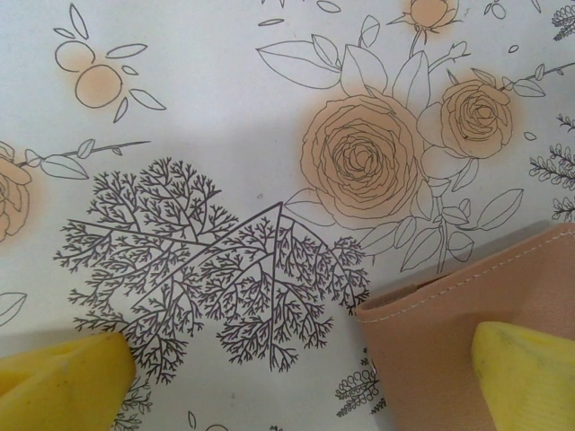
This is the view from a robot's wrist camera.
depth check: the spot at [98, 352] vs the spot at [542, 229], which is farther I'd go with the spot at [542, 229].
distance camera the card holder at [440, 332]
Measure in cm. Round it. The camera is 10 cm from the card holder at [440, 332].
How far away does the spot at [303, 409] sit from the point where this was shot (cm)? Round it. Around 10 cm.
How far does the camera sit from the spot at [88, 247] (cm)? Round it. 9 cm, roughly.
